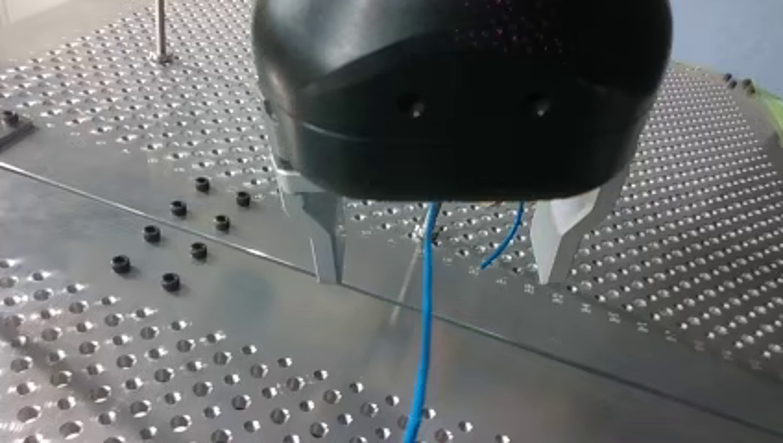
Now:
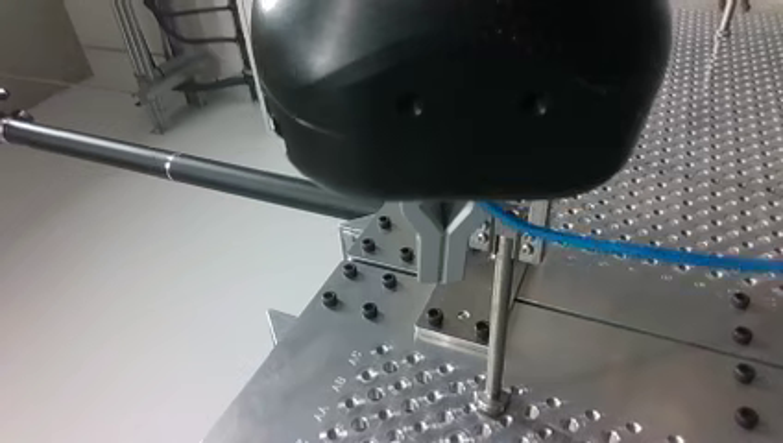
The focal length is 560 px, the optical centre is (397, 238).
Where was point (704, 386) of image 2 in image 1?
[108, 241]
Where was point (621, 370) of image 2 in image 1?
[38, 222]
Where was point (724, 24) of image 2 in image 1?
out of view
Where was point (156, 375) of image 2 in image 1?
out of view
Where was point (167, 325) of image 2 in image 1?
out of view
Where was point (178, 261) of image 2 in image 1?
out of view
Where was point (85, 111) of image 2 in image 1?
out of view
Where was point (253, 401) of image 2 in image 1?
out of view
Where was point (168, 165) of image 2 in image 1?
out of view
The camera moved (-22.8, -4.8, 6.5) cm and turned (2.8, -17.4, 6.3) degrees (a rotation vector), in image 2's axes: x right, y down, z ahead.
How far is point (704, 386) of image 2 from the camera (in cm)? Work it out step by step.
Match in image 1: (108, 241)
Lens distortion: small
With the camera's turn undone = (108, 241) rotated by (-2.8, 17.4, -6.3) degrees = (302, 287)
Disparity in x = 302 - 704 = -402 px
Pixels from centre = 302 - 397 = -95 px
Depth = (focal length * move right - pixels from centre * move ahead) / disparity = (560 * (-22.8) - (-95) * 6.5) / (-402) = (-12768 - (-617.5)) / (-402) = -12150.5 / (-402) = 30.2 cm
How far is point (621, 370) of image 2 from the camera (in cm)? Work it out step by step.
Match in image 1: (38, 222)
Lens distortion: small
With the camera's turn undone = (38, 222) rotated by (-2.8, 17.4, -6.3) degrees = (245, 276)
Disparity in x = 245 - 621 = -376 px
Pixels from centre = 245 - 397 = -152 px
Depth = (focal length * move right - pixels from centre * move ahead) / disparity = (560 * (-22.8) - (-152) * 6.5) / (-376) = (-12768 - (-988)) / (-376) = -11780 / (-376) = 31.3 cm
